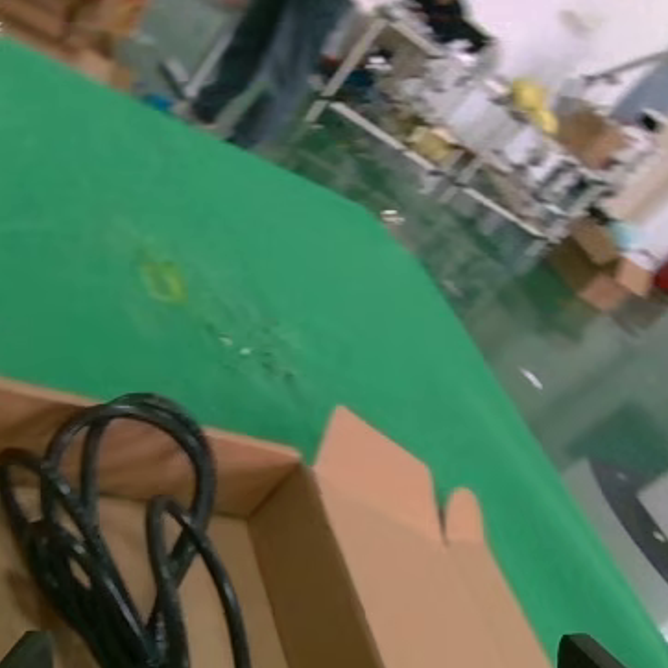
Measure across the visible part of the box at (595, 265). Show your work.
Physical size ≈ 58.8 cm
Endpoints: (569, 239), (628, 297)
Apparent size = √((628 - 569)² + (297 - 239)²) = 83 px
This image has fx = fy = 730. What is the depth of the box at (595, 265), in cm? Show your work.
Distance from the camera = focal length × physical size / apparent size = 730 × 58.8 / 83 = 517.2 cm
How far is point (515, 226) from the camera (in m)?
5.245
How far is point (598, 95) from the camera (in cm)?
534.8
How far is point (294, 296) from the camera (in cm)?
62.8
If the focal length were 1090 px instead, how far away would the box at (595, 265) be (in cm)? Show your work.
Distance from the camera = focal length × physical size / apparent size = 1090 × 58.8 / 83 = 772.2 cm
